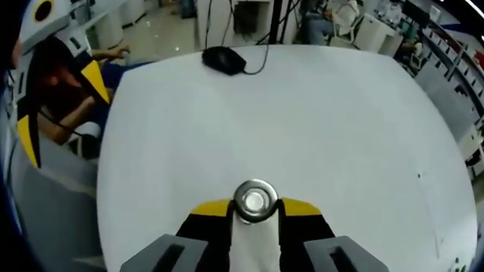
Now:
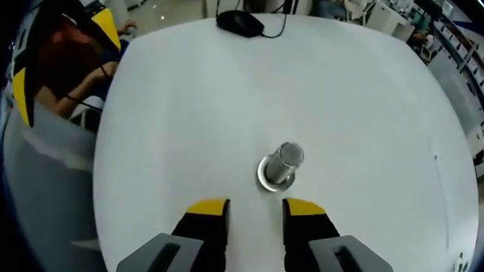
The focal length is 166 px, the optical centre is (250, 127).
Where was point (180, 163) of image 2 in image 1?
[171, 198]
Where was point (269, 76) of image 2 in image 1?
[248, 117]
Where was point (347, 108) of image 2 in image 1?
[323, 143]
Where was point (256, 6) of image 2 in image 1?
[247, 27]
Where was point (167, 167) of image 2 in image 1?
[160, 201]
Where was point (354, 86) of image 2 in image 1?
[331, 118]
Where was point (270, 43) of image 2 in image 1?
[253, 77]
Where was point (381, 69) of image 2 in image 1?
[363, 94]
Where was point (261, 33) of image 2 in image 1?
[242, 70]
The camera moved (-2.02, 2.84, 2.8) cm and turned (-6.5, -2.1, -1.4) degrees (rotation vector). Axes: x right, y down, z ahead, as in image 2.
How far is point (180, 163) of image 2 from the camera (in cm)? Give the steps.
In image 1: (171, 198)
Lens distortion: too large to triangulate
Depth by eye ≈ 16.5 cm
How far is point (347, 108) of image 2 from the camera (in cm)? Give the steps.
In image 1: (323, 143)
Lens distortion: too large to triangulate
Depth by eye ≈ 21.7 cm
